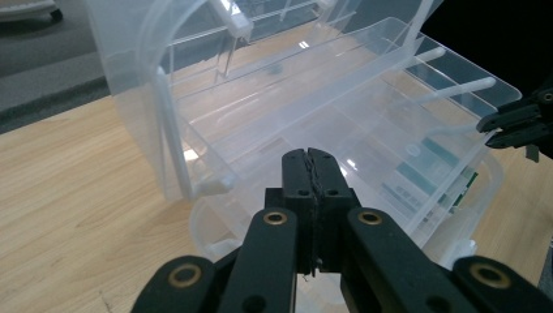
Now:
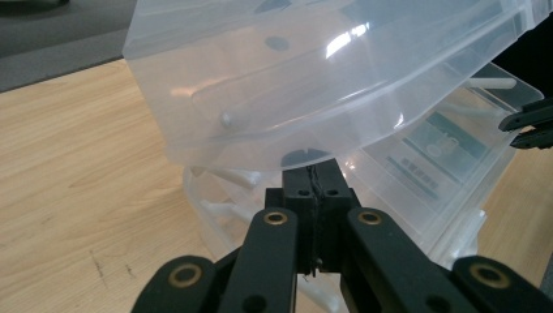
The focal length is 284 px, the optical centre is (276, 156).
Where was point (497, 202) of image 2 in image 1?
[489, 220]
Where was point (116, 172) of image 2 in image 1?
[121, 209]
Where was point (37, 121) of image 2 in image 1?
[41, 161]
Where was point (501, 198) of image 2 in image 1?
[492, 216]
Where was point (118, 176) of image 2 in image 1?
[122, 213]
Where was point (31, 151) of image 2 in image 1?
[38, 192]
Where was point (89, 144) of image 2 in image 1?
[93, 181]
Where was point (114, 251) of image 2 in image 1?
[122, 290]
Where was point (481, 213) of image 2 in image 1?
[472, 243]
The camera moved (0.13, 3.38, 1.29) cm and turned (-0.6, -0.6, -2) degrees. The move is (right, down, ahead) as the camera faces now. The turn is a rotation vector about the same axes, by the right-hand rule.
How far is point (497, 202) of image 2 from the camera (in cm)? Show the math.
Same point in image 1: (489, 220)
Lens distortion: small
With the camera's turn undone = (489, 220) rotated by (0.6, 0.6, 2) degrees = (491, 225)
Disparity in y = 225 − 202 = 23 px
Pixels from centre = 225 − 156 = 69 px
Depth = (focal length × move down − pixels from centre × move ahead) / disparity = (284 × 3.38 − 69 × 1.29) / 23 = (959.92 − 89.01) / 23 = 870.91 / 23 = 37.9 cm
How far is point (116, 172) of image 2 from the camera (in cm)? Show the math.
Same point in image 1: (121, 209)
Lens distortion: small
With the camera's turn undone = (121, 209) rotated by (0.6, 0.6, 2) degrees = (123, 200)
Disparity in y = 200 − 172 = 28 px
Pixels from centre = 200 − 156 = 44 px
Depth = (focal length × move down − pixels from centre × move ahead) / disparity = (284 × 3.38 − 44 × 1.29) / 28 = (959.92 − 56.76) / 28 = 903.16 / 28 = 32.3 cm
